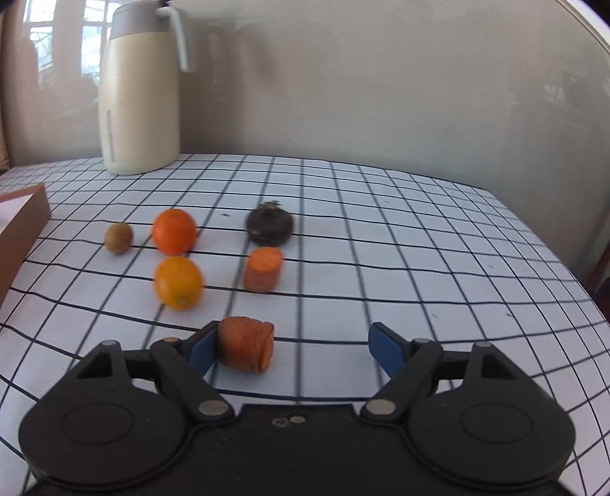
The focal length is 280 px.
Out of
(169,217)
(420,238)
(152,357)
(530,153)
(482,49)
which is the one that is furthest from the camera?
(530,153)

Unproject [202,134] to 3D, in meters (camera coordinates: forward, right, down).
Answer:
(0.470, -0.176, -0.231)

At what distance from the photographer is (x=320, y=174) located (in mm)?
412

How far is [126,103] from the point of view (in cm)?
30.2

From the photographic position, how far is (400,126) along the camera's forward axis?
1.492ft

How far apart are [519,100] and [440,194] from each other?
32.4cm

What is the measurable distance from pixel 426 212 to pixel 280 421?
35.6cm

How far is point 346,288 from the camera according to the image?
8.53 inches

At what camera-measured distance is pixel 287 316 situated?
0.188 metres

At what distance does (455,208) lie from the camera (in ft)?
1.238

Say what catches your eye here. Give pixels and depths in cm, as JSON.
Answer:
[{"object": "yellow-orange citrus", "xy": [178, 282], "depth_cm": 16.6}, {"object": "dark mangosteen", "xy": [270, 227], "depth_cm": 23.9}, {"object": "upright carrot chunk", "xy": [263, 274], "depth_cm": 19.2}, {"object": "kiwi", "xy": [118, 238], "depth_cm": 21.1}]

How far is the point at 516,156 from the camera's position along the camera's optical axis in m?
0.459

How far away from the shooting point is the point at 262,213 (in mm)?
245

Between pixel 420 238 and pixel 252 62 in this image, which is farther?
pixel 252 62

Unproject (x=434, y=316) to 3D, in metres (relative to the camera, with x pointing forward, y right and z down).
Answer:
(0.198, 0.104, 0.043)

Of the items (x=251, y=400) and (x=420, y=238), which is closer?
(x=251, y=400)

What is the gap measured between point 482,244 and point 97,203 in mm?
486

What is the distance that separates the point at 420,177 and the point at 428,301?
334 mm
